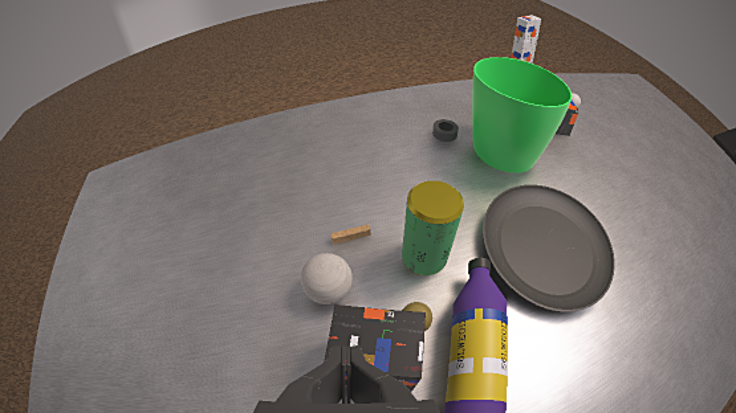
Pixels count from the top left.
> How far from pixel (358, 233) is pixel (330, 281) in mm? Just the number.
116
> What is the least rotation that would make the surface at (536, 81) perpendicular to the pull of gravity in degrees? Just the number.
85
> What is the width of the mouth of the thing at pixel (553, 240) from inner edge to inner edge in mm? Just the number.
225
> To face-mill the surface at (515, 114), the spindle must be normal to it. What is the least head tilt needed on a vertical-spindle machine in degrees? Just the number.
85
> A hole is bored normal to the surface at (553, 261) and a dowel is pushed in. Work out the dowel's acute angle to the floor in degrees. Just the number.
90
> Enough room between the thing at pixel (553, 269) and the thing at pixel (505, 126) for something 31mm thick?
Yes
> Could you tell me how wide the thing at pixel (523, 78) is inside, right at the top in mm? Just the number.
173
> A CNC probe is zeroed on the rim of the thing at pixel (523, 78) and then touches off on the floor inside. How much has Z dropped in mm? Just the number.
157
